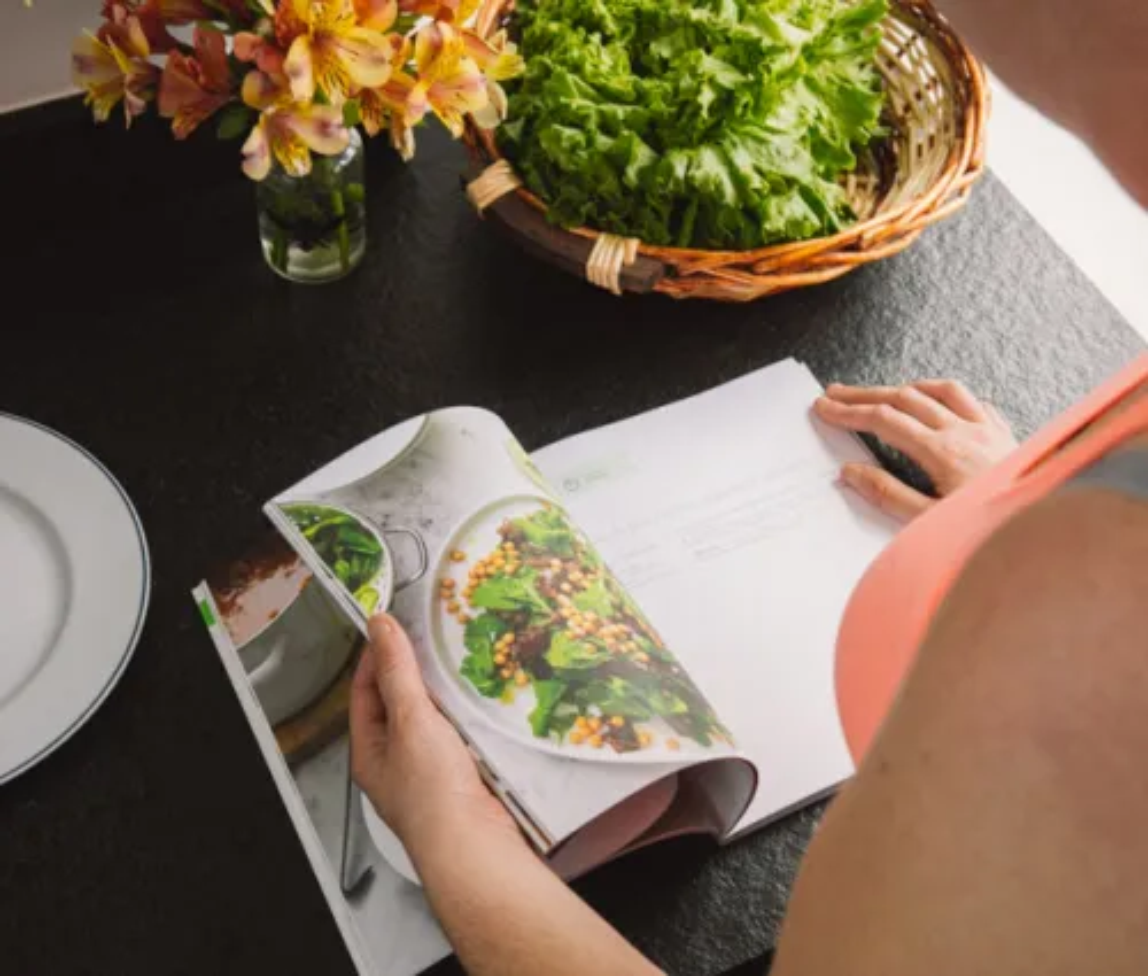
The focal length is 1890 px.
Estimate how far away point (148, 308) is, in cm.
131.7
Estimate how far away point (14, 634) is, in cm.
113.1
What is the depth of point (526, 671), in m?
1.08
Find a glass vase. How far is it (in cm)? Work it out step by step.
Location: (315, 217)
Edges: (290, 279), (352, 129)
Apparent size = √((352 - 290)² + (279 - 129)²) = 162 px
Real size ≈ 11.0 cm
Depth = focal length · real size / apparent size = 1890 · 11.0 / 162 = 128.3 cm
